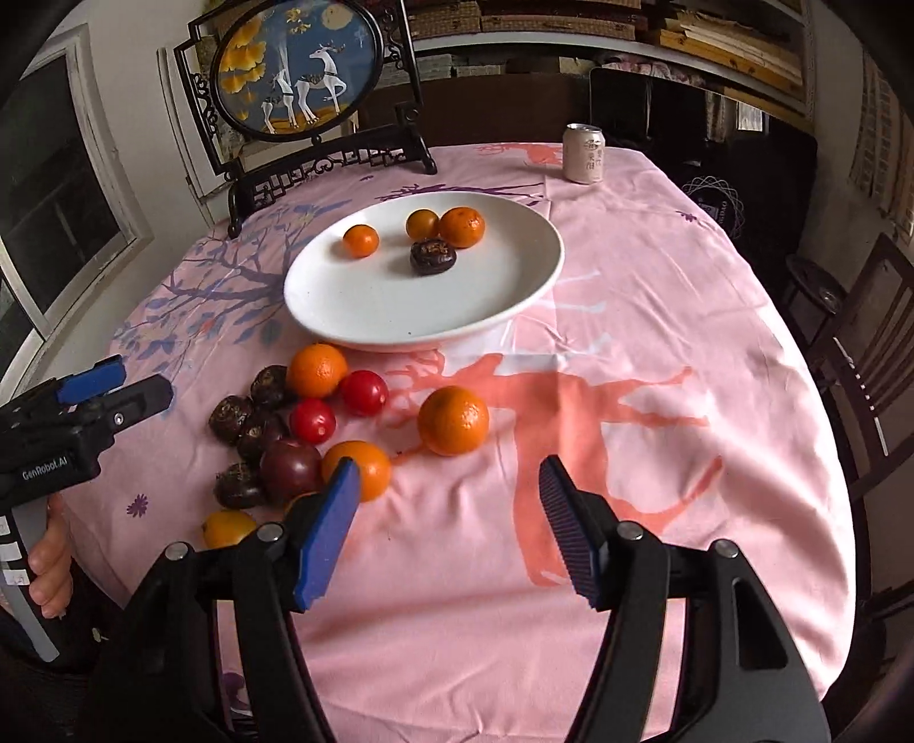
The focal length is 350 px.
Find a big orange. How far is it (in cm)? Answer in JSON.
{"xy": [453, 420], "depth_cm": 18.3}
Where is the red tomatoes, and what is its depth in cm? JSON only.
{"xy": [314, 421], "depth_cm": 20.6}
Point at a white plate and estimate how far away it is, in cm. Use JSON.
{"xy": [401, 320], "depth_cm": 27.9}
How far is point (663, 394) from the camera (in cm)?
19.8
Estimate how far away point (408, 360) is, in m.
0.258
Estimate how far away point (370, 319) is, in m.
0.284
